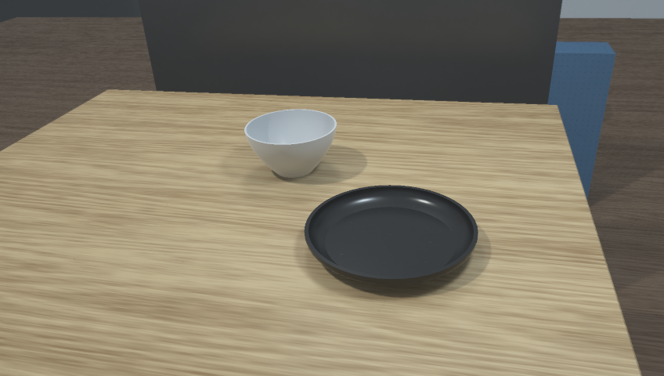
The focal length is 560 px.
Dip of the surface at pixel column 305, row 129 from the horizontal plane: 63 deg
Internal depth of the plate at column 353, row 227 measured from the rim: 1.9 cm
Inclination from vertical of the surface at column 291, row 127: 25 deg
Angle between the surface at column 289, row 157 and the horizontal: 68 deg
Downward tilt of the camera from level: 29 deg
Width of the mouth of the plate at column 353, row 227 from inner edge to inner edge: 18.2 cm
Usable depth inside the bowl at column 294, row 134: 6.0 cm
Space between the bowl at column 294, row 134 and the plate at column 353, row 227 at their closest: 8.3 cm
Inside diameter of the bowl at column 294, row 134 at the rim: 12.4 cm
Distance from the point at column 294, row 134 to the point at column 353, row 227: 23.9 cm
